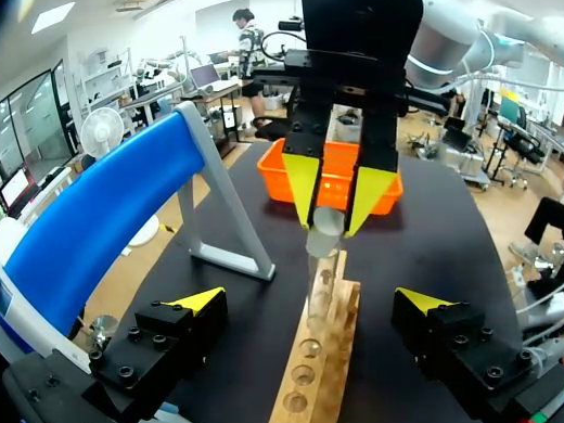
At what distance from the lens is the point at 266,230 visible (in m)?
0.448

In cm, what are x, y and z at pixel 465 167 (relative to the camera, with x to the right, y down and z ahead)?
(171.0, -41.4, 162.9)

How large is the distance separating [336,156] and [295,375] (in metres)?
0.475

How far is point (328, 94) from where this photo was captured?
6.10 inches

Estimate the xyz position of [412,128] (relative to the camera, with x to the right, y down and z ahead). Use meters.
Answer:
(1.898, -1.234, 2.842)

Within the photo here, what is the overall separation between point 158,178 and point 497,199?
2.618 m

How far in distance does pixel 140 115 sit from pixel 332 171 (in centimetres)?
424.8

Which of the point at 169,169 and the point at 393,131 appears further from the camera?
the point at 169,169

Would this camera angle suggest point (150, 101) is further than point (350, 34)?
Yes

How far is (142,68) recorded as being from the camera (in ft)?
6.114

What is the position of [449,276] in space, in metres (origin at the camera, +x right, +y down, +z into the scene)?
(0.294, 0.119, 0.320)

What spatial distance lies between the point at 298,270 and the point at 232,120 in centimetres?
263.7

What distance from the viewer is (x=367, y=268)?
1.182 ft

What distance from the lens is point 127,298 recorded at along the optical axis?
1.192 meters

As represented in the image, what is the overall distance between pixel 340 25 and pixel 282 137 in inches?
65.91

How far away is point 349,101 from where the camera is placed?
0.166m

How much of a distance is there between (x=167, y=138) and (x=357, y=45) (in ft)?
0.603

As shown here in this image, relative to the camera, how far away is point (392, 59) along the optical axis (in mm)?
131

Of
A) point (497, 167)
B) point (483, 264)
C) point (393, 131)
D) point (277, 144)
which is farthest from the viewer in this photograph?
point (497, 167)

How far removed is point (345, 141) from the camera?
240.0 cm

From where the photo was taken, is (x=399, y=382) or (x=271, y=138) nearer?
(x=399, y=382)

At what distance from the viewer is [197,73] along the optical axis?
180.8 cm

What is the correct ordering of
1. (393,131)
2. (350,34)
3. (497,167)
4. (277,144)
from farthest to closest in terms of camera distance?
(497,167) → (277,144) → (393,131) → (350,34)
